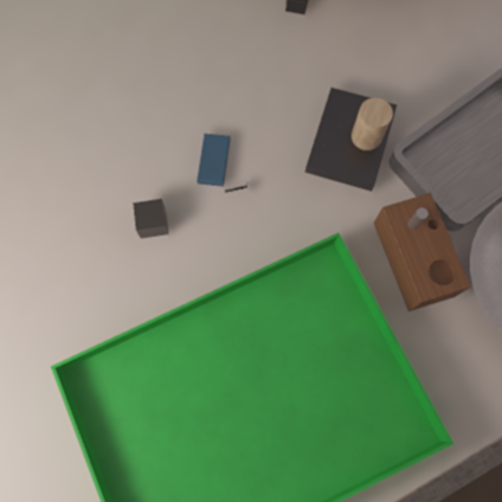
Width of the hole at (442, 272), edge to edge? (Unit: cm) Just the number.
2.4
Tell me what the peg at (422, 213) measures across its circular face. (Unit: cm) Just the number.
1.0
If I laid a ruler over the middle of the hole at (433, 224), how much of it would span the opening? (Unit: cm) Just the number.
1.0
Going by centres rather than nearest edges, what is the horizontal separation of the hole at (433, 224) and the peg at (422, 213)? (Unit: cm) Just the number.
1.8
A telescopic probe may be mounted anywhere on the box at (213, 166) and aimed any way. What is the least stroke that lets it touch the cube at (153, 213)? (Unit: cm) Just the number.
4.2
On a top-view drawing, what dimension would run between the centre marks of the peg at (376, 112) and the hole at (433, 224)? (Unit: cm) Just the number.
11.7
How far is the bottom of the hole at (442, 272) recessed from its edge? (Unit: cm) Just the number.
0.8
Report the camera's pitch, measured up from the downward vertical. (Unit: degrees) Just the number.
15
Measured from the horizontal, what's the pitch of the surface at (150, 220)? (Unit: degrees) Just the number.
1
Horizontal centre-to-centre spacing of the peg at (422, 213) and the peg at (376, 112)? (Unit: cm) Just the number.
11.0
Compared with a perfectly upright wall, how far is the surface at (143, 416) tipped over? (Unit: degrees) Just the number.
90
